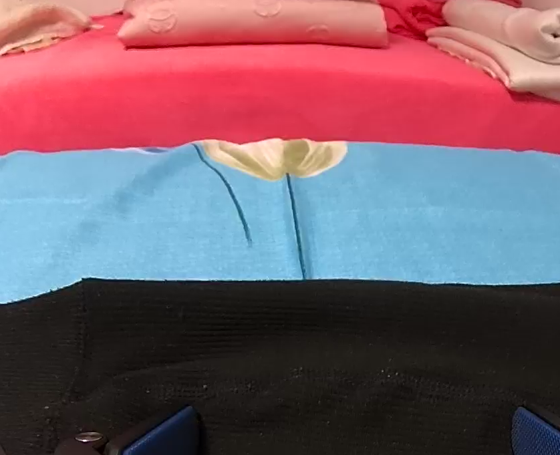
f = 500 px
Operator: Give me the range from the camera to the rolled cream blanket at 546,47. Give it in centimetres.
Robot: 75.3cm
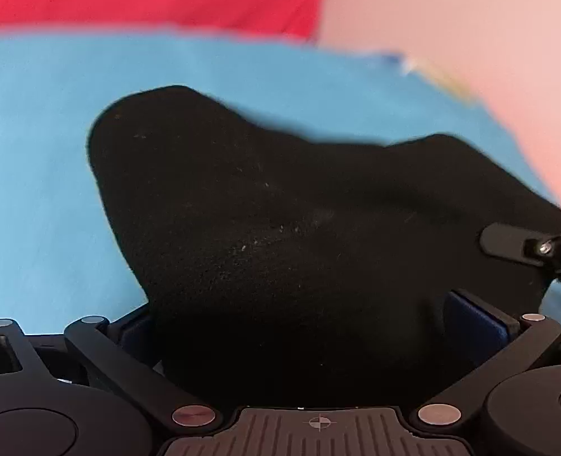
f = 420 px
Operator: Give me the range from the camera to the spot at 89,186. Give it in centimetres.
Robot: 21.0cm
